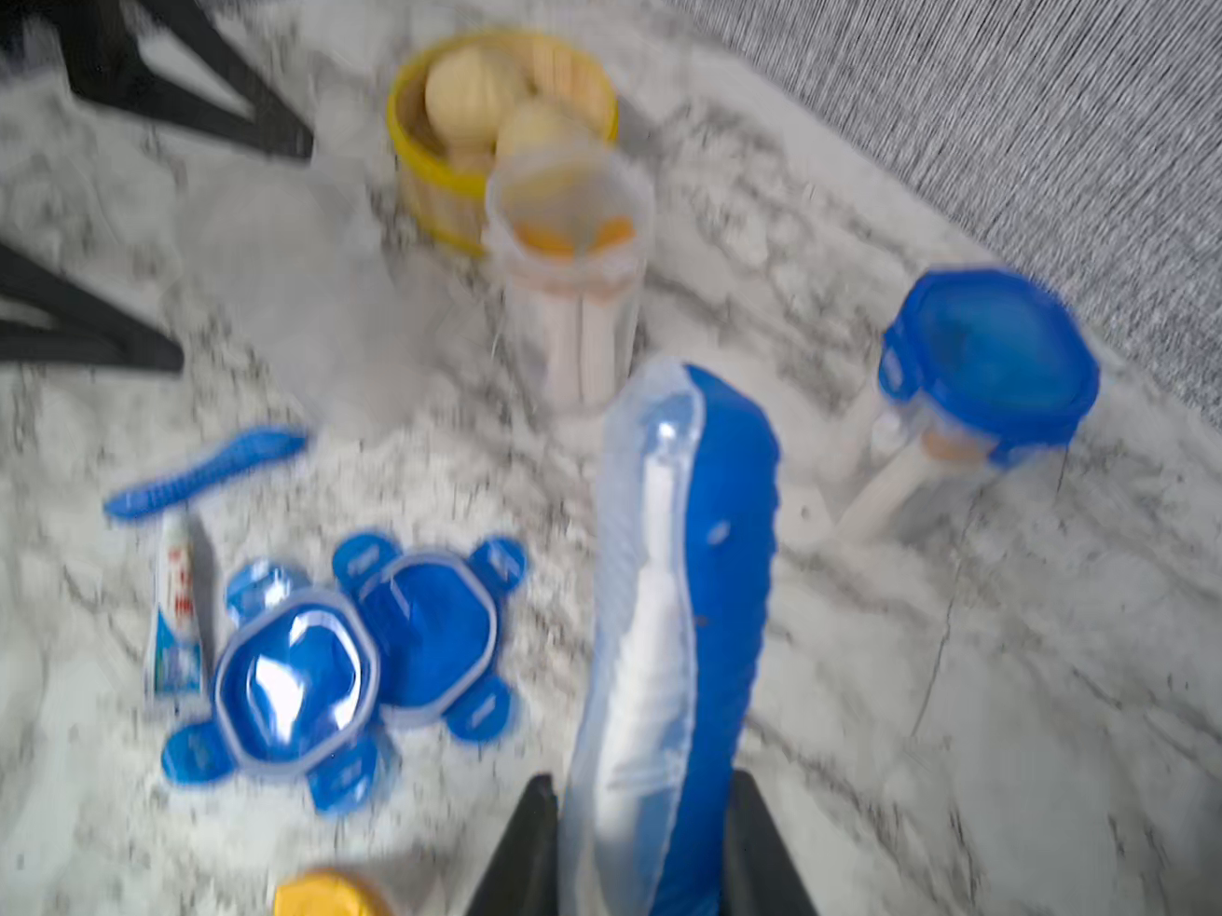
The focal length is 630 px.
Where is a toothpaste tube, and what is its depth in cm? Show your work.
Pixel: (174, 659)
Endpoints: (162, 520), (177, 714)
Apparent size = √((177 − 162)² + (714 − 520)²) = 195 px
Real size ≈ 10.1 cm
Distance = focal length × real size ÷ apparent size = 630 × 10.1 ÷ 195 = 32.6 cm
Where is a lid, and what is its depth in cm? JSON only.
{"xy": [982, 341], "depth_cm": 28.6}
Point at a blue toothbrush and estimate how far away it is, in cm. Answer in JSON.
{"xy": [262, 445], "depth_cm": 37.1}
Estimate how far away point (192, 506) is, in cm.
36.5
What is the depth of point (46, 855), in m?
0.284
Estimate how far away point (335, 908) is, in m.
0.187
